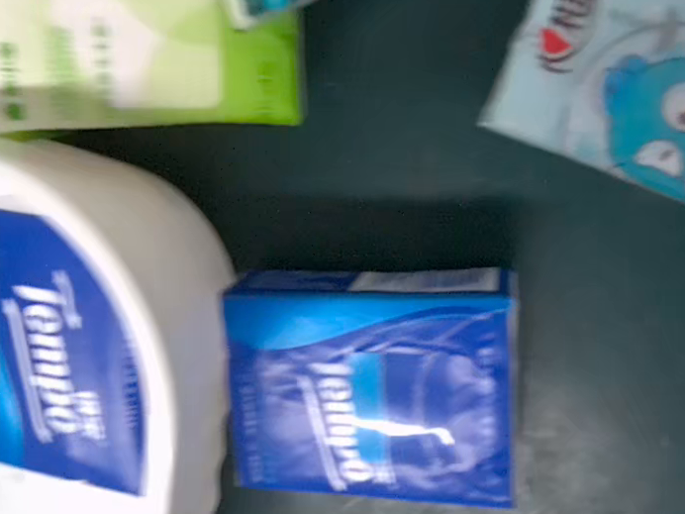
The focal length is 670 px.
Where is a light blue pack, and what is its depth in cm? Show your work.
Location: (374, 375)
Edge pixels: (231, 388), (512, 388)
Apparent size = 512 - 231 = 281 px
True size ≈ 7.1 cm
Distance from the camera = focal length * true size / apparent size = 670 * 7.1 / 281 = 16.9 cm
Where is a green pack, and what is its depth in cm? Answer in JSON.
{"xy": [97, 33], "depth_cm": 14.7}
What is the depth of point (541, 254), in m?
0.178
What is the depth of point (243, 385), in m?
0.174
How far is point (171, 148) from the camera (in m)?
0.201
